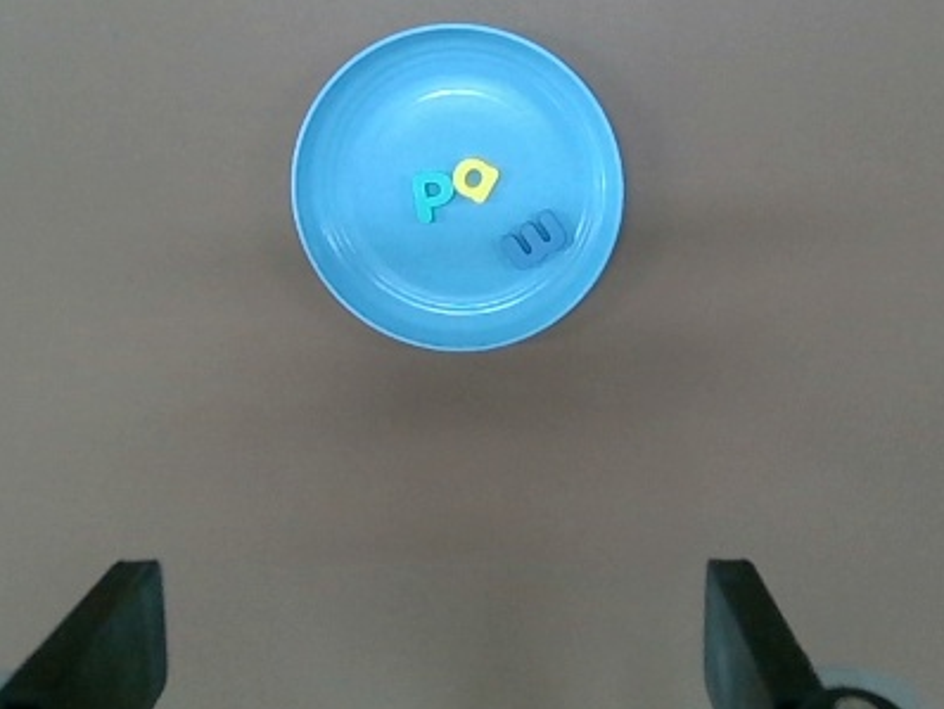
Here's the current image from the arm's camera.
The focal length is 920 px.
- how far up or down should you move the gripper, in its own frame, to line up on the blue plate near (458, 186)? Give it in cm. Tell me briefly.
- Moving 5.6cm up aligns it.
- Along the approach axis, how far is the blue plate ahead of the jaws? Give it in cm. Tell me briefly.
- Approximately 40.3cm.
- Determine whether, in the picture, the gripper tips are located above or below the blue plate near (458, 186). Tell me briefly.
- The gripper tips appear below the blue plate near (458, 186) in the picture.
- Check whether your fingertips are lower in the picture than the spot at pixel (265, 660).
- No.
